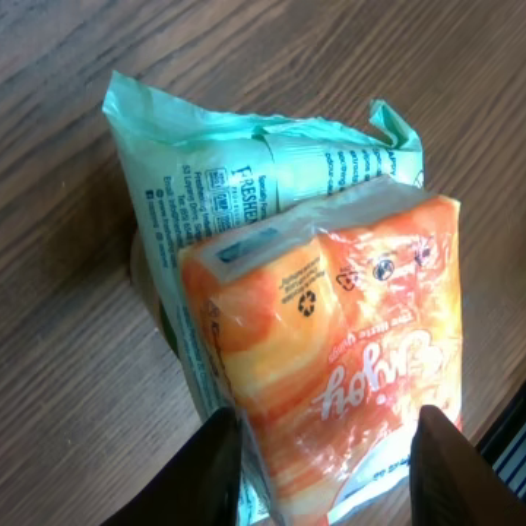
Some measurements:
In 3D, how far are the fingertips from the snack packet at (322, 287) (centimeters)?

About 3.1cm

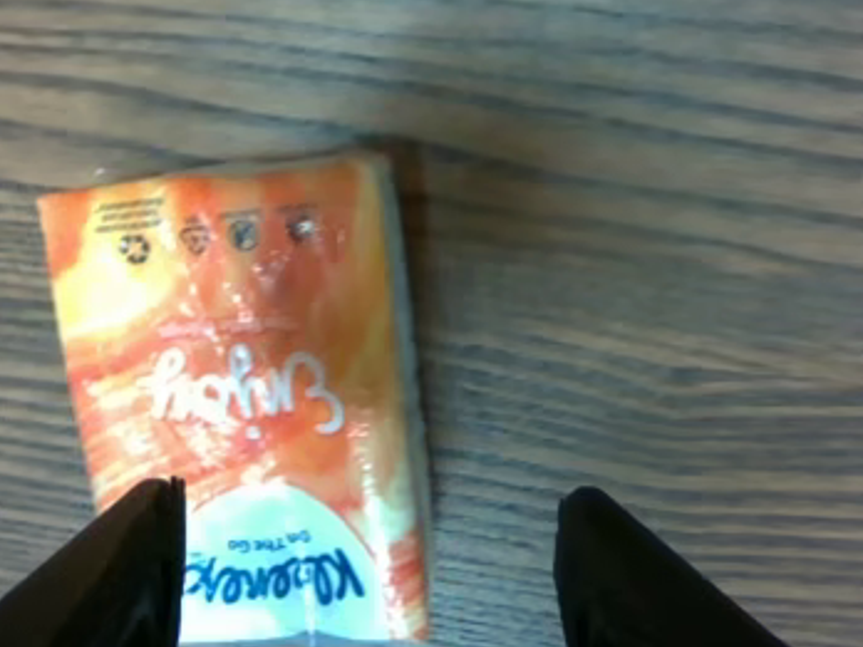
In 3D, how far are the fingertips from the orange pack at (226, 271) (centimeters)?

About 4.1cm

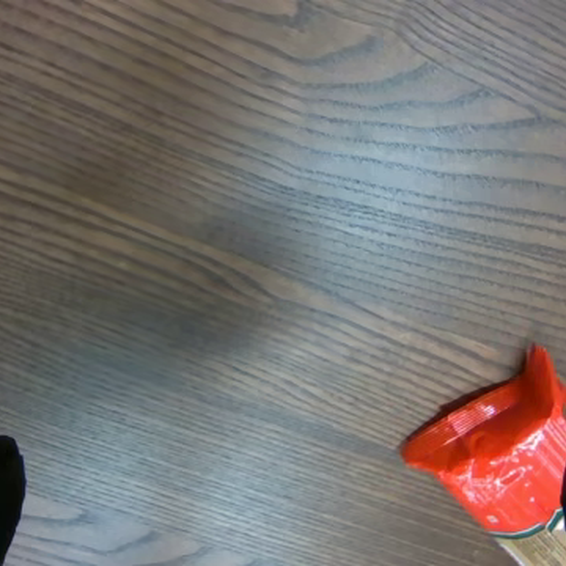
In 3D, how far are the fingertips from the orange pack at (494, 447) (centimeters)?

About 20.9cm

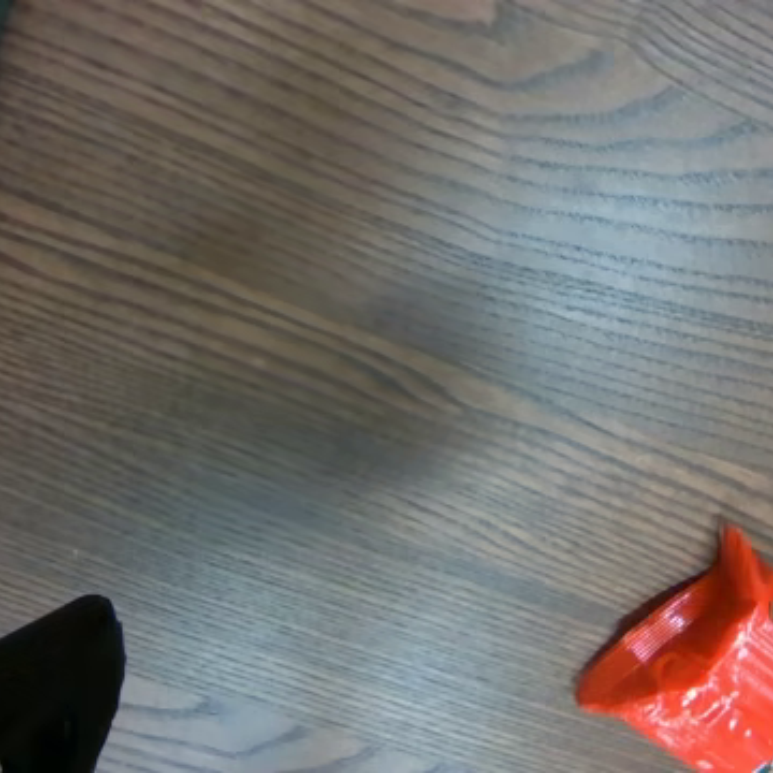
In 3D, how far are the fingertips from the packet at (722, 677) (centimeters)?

About 21.1cm

